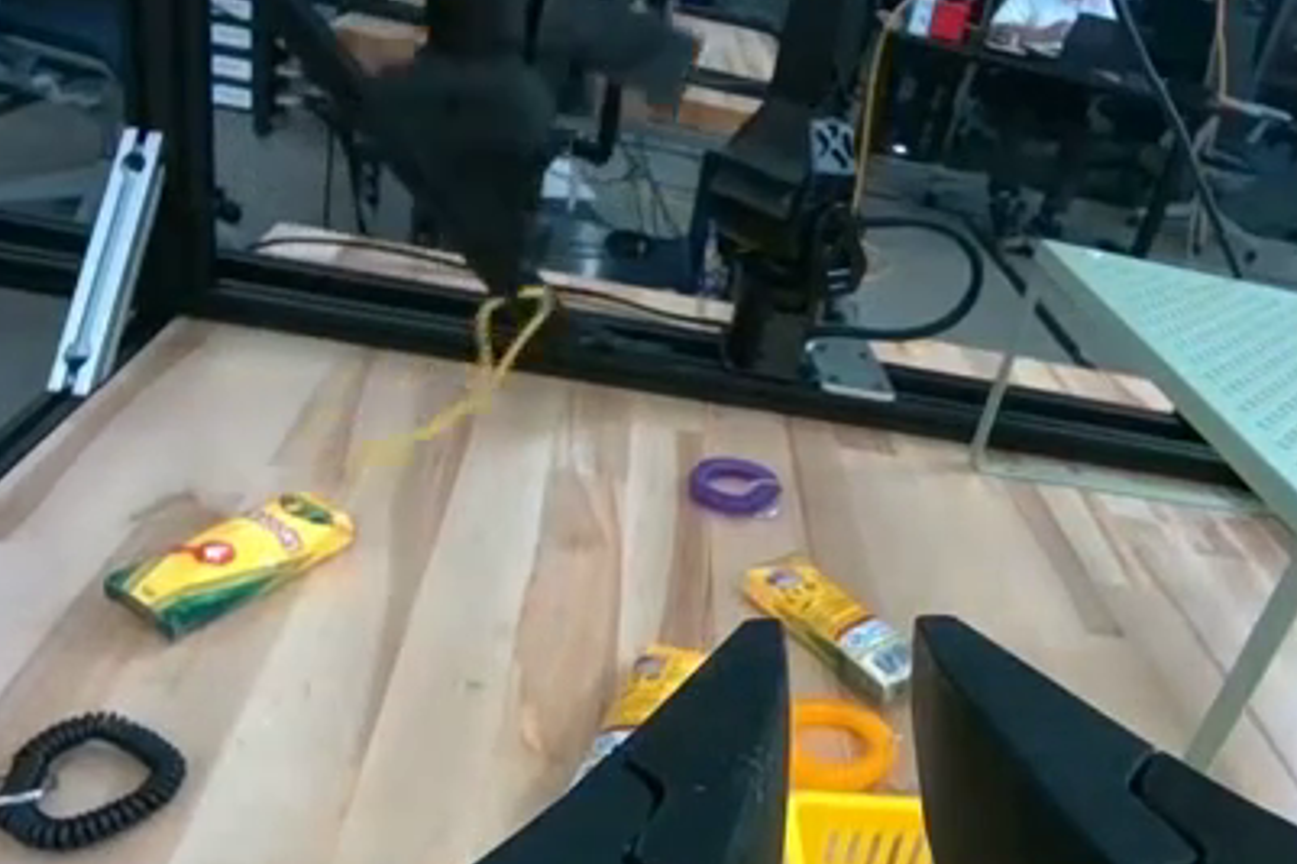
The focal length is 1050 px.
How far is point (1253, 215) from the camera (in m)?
3.77
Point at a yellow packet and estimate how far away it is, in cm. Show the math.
Position in the image: (182, 587)
Edge pixels: (134, 608), (343, 513)
Span in pixels = √((343 - 134)² + (608 - 513)²) = 230 px
True span ≈ 9.5 cm
Depth = focal length · true span / span in pixels = 1050 · 9.5 / 230 = 43.4 cm
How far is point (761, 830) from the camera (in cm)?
7.3
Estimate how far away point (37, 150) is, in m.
2.45
